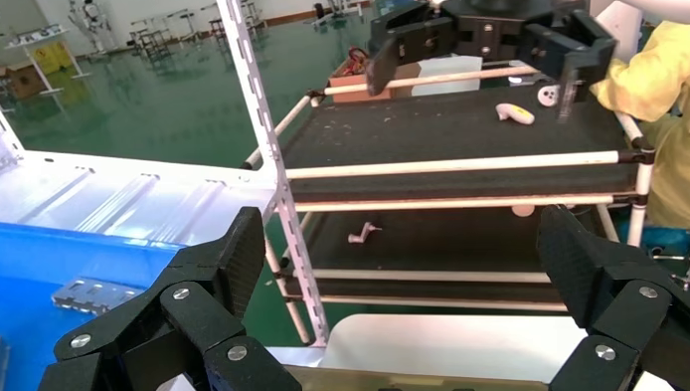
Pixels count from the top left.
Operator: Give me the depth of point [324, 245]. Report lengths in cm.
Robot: 159.1 centimeters
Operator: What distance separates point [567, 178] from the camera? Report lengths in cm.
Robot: 101.8 centimeters
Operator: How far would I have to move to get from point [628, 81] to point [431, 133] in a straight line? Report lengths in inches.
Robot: 21.6 inches
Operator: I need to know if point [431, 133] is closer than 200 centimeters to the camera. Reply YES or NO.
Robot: YES
